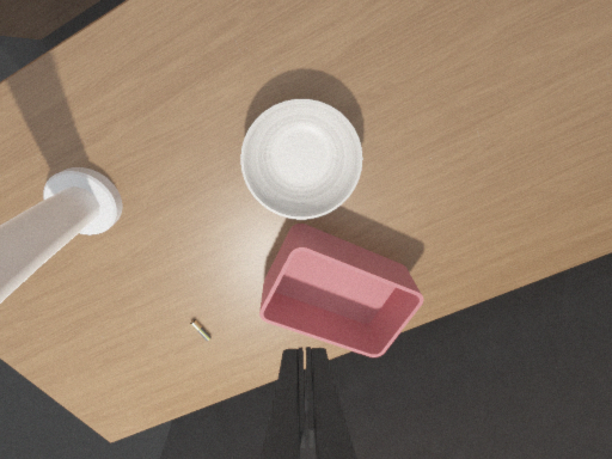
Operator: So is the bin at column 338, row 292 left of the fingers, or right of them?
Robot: The lateral correction needed for the bin at column 338, row 292 is to the right.
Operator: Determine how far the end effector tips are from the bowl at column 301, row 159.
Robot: From the fingertips, the distance to the bowl at column 301, row 159 comes to 12.7 inches.
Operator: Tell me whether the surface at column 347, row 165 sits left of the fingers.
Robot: No
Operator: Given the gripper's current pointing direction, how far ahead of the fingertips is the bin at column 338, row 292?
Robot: The approach depth from the fingertips to the bin at column 338, row 292 is about 12.8 inches.
